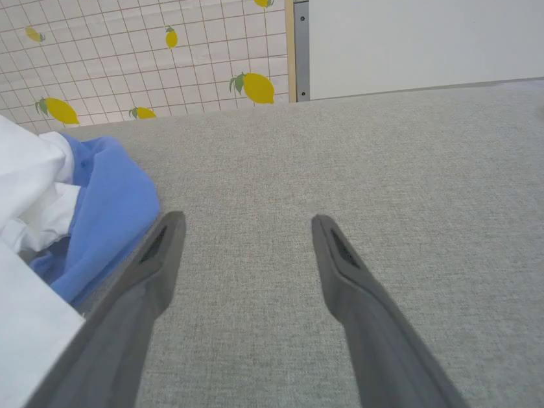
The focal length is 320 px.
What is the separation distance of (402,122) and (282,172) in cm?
14.1

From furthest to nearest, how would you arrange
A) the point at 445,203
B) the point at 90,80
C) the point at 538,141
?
1. the point at 90,80
2. the point at 538,141
3. the point at 445,203

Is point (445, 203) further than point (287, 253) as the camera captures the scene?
Yes

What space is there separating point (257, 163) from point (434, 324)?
6.65 inches

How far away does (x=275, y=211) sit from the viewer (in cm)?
22.3

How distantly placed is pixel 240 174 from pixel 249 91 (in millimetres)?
673

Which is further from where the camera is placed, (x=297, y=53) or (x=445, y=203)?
(x=297, y=53)

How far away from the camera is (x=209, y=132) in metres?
0.334

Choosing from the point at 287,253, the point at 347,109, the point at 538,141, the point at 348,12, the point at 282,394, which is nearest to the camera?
the point at 282,394

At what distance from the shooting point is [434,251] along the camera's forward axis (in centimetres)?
19.3

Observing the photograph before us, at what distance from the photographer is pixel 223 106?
2.927ft

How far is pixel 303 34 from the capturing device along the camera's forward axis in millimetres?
934

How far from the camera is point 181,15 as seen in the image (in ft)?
2.423

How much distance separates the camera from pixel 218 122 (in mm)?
361

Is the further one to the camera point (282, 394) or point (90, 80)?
point (90, 80)

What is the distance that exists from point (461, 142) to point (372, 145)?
0.237ft

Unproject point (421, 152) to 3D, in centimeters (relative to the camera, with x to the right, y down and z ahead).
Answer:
(12.2, -4.3, 27.4)

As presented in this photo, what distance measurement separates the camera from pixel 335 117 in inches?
13.47

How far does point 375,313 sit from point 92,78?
3.230ft

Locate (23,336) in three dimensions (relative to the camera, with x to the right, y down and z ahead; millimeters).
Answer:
(-110, 60, 131)

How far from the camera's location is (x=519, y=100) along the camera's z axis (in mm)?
352

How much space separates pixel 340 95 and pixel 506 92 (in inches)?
29.53

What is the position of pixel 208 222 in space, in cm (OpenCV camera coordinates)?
(-4.4, 1.3, 21.9)
